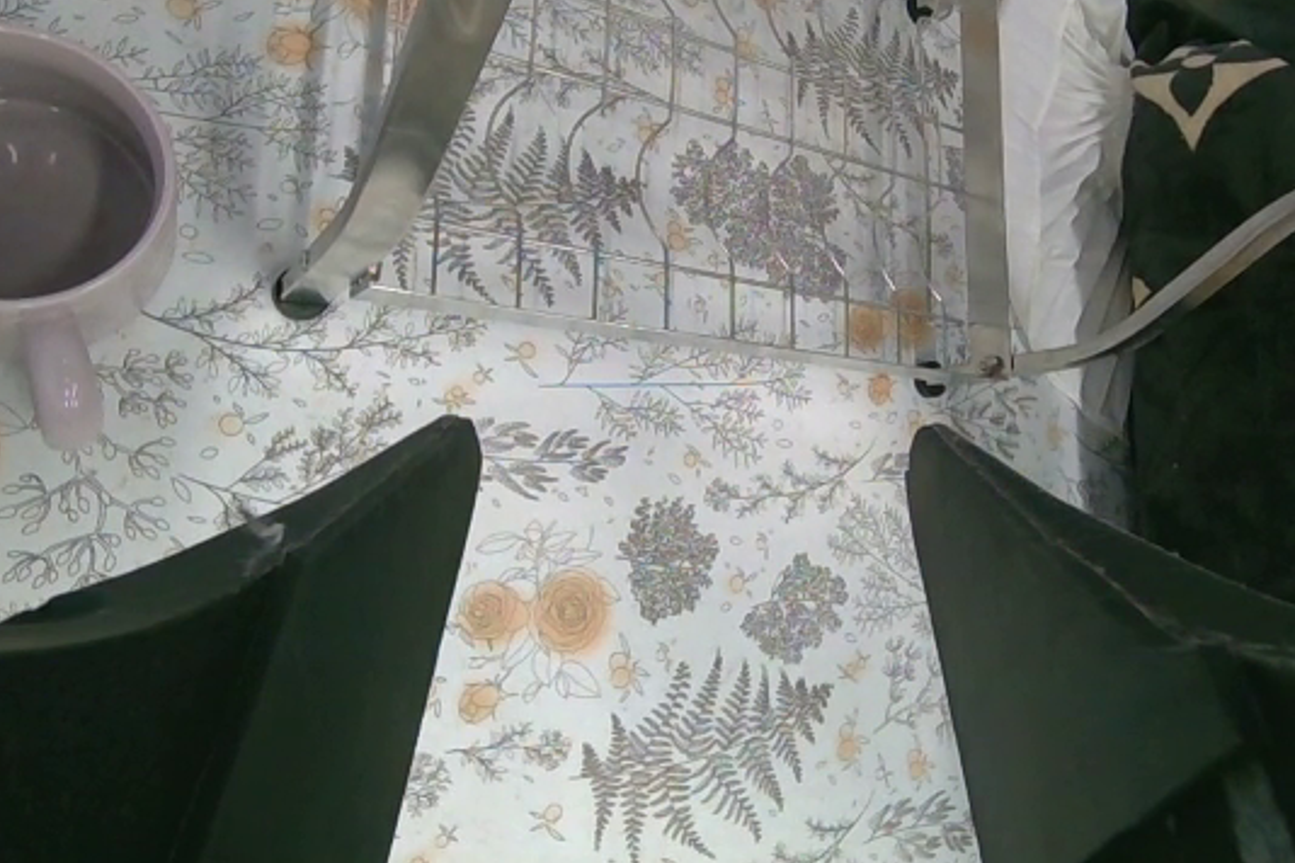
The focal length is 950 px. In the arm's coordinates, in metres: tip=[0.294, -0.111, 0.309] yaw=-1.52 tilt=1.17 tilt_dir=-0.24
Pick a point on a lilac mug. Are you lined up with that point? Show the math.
Lilac mug: pixel (49, 163)
Where the gripper would land, going straight down: (284, 484)
Gap right in the image: about -0.096 m
Gap up in the image: about 0.118 m
Image right, in the arm's axes = (cos(yaw), sin(yaw)) = (cos(-1.52), sin(-1.52)) = (0.051, -0.999)
Image up, in the arm's axes = (-sin(yaw), cos(yaw)) = (0.999, 0.051)
Move = gap right * image right + gap up * image up = -0.096 * (0.051, -0.999) + 0.118 * (0.999, 0.051) = (0.113, 0.102) m
New position = tip + move = (0.294, -0.111) + (0.113, 0.102) = (0.407, -0.009) m
Length of the move = sqrt(0.113^2 + 0.102^2) = 0.152 m
Lined up (within 0.02 m)? 0.152 >= 0.02, so no
